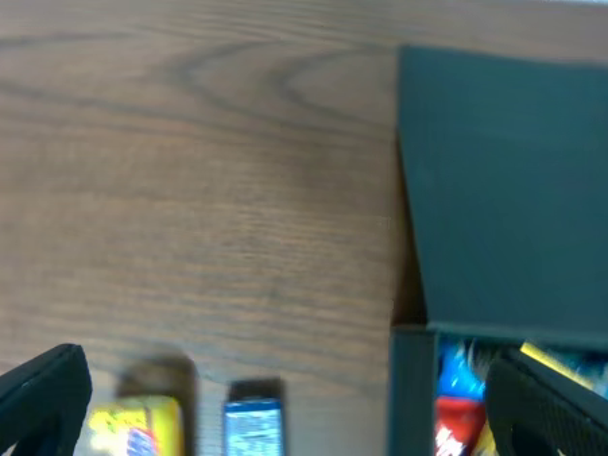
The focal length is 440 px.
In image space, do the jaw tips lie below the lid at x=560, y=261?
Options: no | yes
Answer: yes
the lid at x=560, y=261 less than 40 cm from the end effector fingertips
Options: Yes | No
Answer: Yes
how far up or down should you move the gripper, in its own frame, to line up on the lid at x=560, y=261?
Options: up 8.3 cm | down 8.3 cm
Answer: down 8.3 cm
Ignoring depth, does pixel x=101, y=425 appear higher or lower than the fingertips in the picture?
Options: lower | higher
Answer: lower
